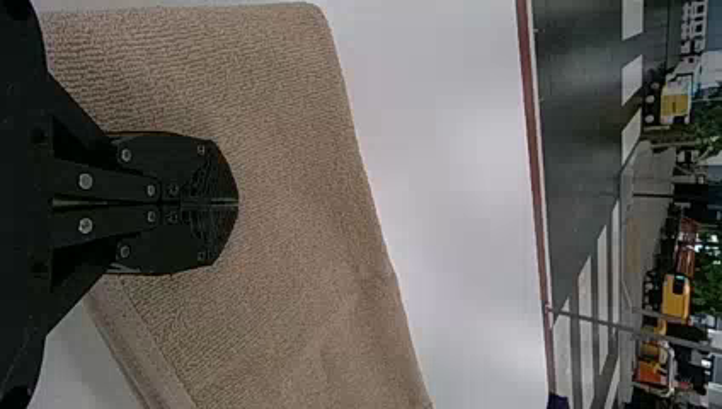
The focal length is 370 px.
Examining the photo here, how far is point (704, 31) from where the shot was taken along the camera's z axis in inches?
390.11

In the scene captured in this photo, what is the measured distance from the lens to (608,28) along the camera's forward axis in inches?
185.84

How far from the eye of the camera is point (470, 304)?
45.7 cm

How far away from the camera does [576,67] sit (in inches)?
149.02

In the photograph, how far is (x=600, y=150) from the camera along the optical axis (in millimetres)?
4686

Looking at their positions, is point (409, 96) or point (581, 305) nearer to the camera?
point (409, 96)

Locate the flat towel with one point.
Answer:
[288, 213]

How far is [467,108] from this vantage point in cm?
41.8

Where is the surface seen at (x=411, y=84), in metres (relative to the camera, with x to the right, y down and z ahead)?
(0.047, -0.111, 0.346)

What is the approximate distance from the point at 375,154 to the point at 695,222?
12.46 meters

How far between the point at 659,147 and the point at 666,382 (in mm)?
4517

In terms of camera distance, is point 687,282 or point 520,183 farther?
point 687,282

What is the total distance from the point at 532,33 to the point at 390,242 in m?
3.15

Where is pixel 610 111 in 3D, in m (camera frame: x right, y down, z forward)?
(3.411, -1.250, 5.000)

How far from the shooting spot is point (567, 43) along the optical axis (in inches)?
139.00

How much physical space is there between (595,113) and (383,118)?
5053 mm

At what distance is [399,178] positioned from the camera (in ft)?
1.13

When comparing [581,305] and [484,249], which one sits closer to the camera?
[484,249]
